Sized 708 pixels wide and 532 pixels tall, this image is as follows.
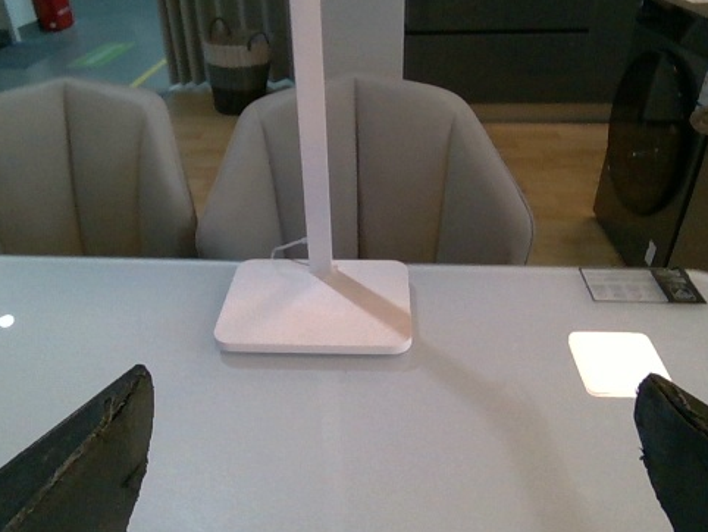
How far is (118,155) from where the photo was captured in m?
0.955

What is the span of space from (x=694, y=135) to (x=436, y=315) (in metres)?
1.374

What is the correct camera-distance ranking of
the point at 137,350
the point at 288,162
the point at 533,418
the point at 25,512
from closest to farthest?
the point at 25,512, the point at 533,418, the point at 137,350, the point at 288,162

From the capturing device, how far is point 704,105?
163.0cm

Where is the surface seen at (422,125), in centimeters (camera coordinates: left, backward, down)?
(-10.9, -93.8, -22.5)

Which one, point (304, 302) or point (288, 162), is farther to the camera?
point (288, 162)

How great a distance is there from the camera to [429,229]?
3.212 ft

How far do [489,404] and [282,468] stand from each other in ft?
0.704

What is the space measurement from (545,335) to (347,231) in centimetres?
43.3

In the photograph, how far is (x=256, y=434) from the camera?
56.4cm

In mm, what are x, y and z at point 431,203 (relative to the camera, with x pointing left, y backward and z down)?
(-127, -966, -103)

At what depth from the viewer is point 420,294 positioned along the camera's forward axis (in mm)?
748

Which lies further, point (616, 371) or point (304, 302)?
point (304, 302)

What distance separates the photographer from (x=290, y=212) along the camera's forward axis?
94.0 centimetres

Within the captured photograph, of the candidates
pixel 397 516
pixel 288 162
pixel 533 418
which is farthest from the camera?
pixel 288 162

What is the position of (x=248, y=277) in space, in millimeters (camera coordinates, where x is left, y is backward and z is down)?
(134, -748, 14)

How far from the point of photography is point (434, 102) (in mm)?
935

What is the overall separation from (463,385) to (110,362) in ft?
1.271

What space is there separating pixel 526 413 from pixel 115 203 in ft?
2.422

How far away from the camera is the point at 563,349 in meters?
0.660

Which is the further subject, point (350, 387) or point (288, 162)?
point (288, 162)

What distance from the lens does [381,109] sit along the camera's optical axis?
95.0cm

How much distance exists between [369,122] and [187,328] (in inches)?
18.26
